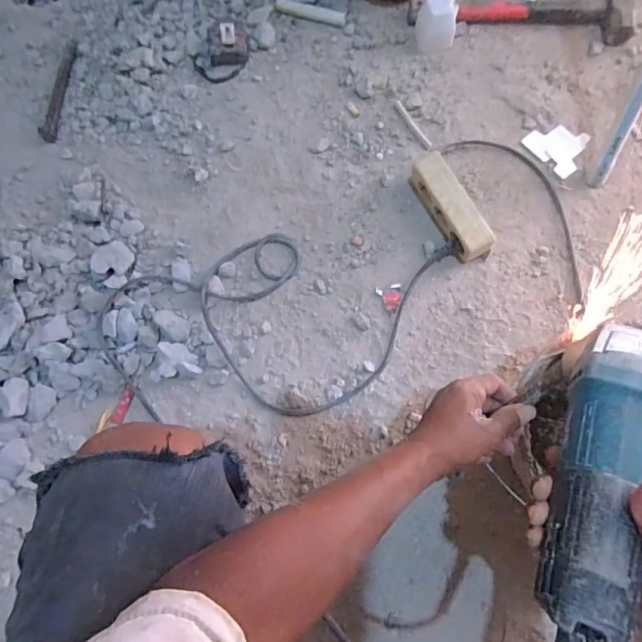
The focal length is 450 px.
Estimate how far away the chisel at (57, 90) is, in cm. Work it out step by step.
Opposite edges: (71, 39), (46, 142)
Physical size ≈ 17.5 cm
Size in pixels = √((71 − 46)² + (142 − 39)²) = 106 px
Depth = focal length × physical size / size in pixels = 450 × 17.5 / 106 = 74.3 cm
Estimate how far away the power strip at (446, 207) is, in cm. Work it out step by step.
Opposite edges: (419, 157), (485, 257)
Physical size ≈ 17.2 cm
Size in pixels = √((485 − 419)² + (257 − 157)²) = 120 px
Depth = focal length × physical size / size in pixels = 450 × 17.2 / 120 = 64.5 cm
